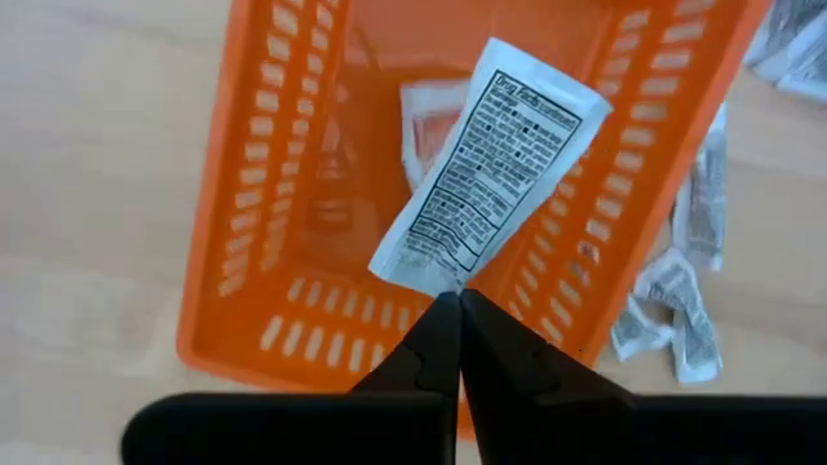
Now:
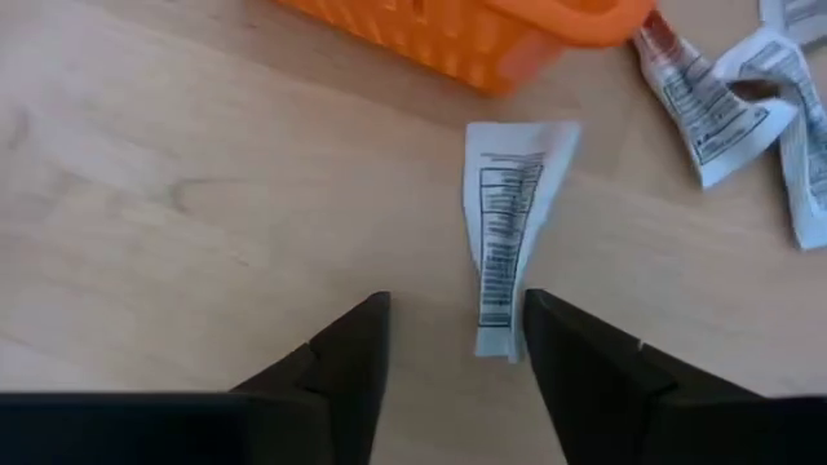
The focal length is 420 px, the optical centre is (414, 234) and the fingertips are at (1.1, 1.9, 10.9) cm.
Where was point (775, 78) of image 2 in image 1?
[672, 301]
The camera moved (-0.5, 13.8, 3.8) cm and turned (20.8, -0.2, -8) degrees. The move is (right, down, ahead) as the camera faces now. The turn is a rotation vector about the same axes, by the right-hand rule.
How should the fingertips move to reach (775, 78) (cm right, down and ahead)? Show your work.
In image 1: (672, 301)
Lens distortion: small
With the camera's turn undone = (672, 301) rotated by (-20.8, 0.2, 8) degrees = (690, 519)
Disparity in y = 519 − 78 = 441 px
Pixels from centre = 519 − 234 = 285 px
Depth = (focal length × move down − pixels from centre × move ahead) ÷ disparity = (420 × 13.8 − 285 × 3.8) ÷ 441 = (5796 − 1083) ÷ 441 = 4713 ÷ 441 = 10.7 cm
Right of the camera = (x − centre x) × depth ÷ focal length = (775 − 414) × 10.7 ÷ 420 = 9.2 cm
Down from the camera = (y − centre y) × depth ÷ focal length = (78 − 234) × 10.7 ÷ 420 = -4.0 cm
Offset = (right, down, depth) − fingertips = (9.2, -4.0, 10.7) − (1.1, 1.9, 10.9) = (8.1, -5.9, -0.2) cm
Between the fingers? no
